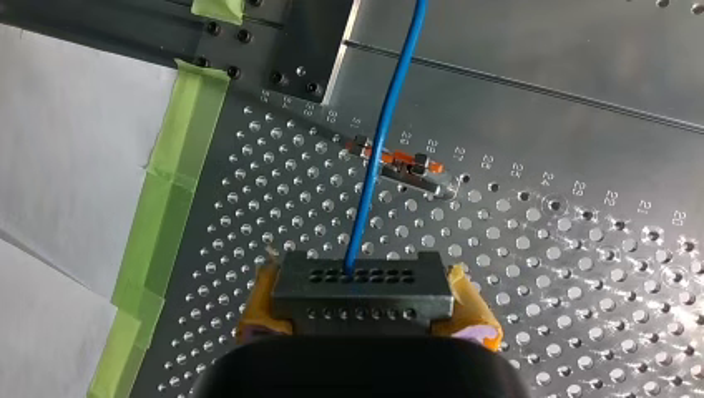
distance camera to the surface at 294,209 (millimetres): 384
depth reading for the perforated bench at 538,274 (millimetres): 332
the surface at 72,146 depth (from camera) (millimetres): 453
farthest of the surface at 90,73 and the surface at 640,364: surface at 90,73
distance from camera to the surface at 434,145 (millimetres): 354
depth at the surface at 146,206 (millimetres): 425
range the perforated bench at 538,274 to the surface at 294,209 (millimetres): 181
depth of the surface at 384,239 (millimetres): 366
